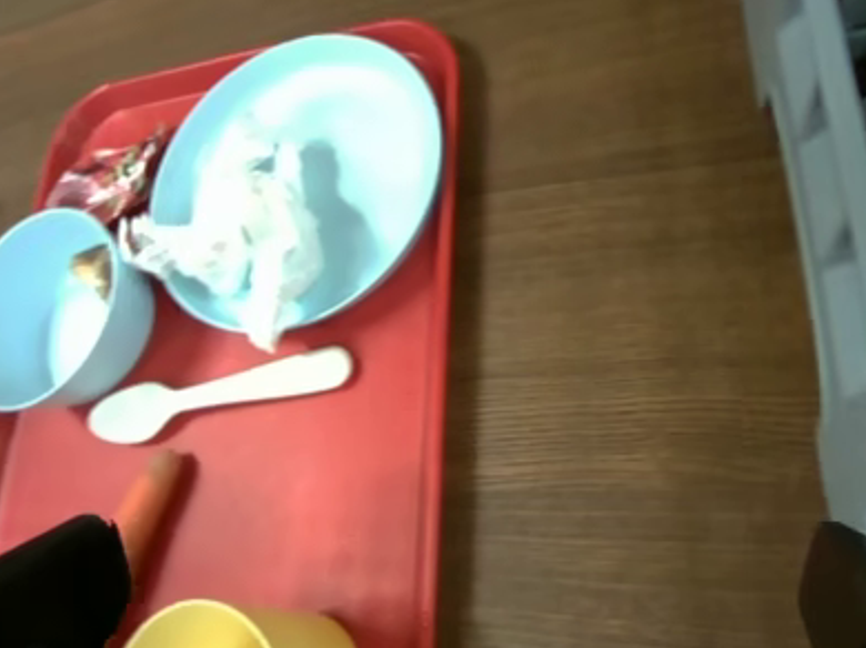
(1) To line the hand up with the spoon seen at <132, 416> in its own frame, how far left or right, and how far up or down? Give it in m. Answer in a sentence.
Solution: The in-plane displacement from the gripper axis to the spoon seen at <132, 416> amounts to 0.180 m left and 0.155 m down.
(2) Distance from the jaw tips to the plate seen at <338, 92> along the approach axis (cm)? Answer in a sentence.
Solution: Only counting the approach direction, the plate seen at <338, 92> is forward of the fingertip plane by 36.8 cm.
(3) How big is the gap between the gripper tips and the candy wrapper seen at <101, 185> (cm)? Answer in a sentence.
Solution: Distance from the claw tips to the candy wrapper seen at <101, 185> is estimated at 44.6 cm.
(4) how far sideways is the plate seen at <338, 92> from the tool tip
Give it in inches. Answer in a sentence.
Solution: Measured sideways from the fingers, the position of the plate seen at <338, 92> is 2.9 in left.
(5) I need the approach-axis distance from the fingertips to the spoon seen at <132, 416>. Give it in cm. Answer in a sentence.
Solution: Along where the gripper points, the separation between its tips and the spoon seen at <132, 416> is 25.7 cm.
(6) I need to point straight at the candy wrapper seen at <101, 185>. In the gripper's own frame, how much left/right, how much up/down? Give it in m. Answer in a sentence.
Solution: The sideways and vertical offset from the gripper's axis to the candy wrapper seen at <101, 185> is 0.232 m left and 0.059 m down.
